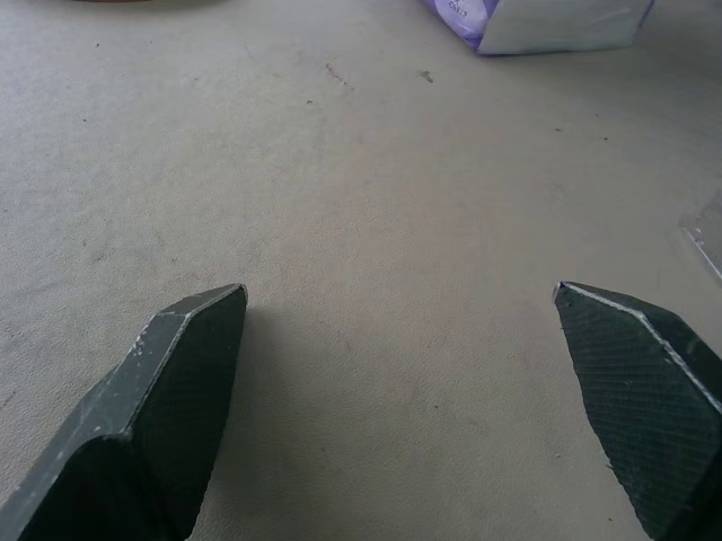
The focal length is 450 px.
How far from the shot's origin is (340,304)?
0.11 m

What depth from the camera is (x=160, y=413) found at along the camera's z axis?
2.46 inches

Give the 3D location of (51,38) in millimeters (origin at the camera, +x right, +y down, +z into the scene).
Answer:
(-117, -88, 165)

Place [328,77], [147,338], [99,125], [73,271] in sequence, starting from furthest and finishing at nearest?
[328,77] > [99,125] > [73,271] > [147,338]

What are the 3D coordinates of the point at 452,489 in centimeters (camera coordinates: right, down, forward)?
(1.7, 4.1, 8.4)

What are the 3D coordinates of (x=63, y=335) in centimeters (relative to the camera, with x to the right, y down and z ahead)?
(-6.4, 1.4, 9.5)

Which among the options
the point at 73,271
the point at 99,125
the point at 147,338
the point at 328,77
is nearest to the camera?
the point at 147,338

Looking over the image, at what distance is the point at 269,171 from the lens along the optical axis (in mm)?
135

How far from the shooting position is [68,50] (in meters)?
0.16

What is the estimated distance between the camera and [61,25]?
172 mm

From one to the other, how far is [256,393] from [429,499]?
4.0 cm

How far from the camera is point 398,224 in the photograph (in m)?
0.13

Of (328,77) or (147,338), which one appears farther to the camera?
(328,77)

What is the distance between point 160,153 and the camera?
13.4 cm

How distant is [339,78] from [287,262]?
94mm

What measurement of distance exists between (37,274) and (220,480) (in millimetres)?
66

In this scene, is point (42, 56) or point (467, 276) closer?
point (467, 276)

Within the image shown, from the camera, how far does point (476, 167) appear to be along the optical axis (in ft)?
0.49

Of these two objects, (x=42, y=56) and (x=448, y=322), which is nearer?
(x=448, y=322)

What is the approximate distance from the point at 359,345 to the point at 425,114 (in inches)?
3.95

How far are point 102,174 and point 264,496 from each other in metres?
0.10

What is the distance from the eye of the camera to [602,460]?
0.300ft

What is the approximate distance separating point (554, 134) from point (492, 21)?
62mm
